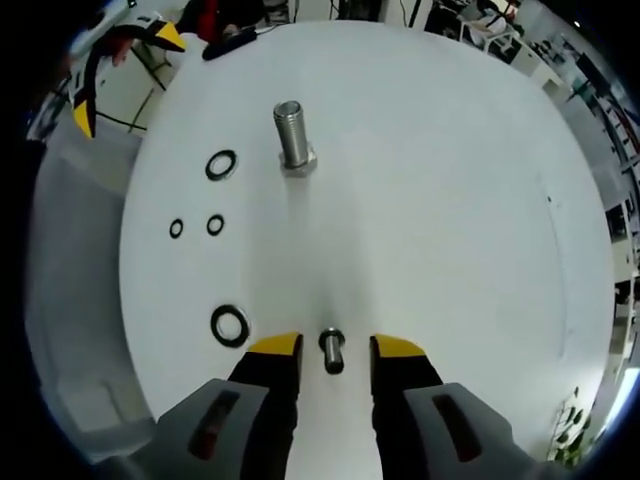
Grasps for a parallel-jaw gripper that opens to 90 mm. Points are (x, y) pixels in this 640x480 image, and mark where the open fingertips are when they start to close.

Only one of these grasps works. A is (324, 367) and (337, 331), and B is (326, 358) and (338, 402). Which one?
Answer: A

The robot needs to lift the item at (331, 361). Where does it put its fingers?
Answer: [[319, 325], [344, 374]]

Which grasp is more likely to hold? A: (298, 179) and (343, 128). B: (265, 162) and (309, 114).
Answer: B

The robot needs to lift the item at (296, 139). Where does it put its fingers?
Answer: [[266, 148], [321, 137]]

